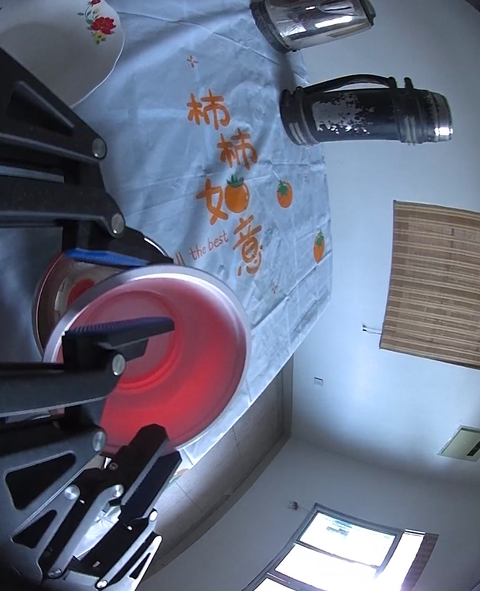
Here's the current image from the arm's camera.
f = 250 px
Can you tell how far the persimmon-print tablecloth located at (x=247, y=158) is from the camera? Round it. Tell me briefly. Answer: 34 centimeters, roughly.
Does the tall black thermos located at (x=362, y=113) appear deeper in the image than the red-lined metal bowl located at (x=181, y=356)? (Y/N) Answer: Y
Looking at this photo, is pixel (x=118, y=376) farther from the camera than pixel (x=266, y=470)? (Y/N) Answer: N
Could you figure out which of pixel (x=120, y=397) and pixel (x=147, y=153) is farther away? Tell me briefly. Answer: Pixel (x=147, y=153) is the more distant one.
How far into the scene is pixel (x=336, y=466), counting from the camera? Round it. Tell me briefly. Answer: I'd say 251 centimeters.
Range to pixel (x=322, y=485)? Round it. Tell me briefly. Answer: I'd say 232 centimeters.
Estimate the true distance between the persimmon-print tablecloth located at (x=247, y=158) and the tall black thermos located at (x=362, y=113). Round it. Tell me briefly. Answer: approx 23 centimeters
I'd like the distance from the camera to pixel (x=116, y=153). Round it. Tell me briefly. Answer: 19 centimeters from the camera.
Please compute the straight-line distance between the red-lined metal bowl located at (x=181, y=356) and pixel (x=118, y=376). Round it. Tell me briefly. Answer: That's roughly 9 centimeters.
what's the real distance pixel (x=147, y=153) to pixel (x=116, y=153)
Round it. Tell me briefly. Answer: Just about 4 centimeters.
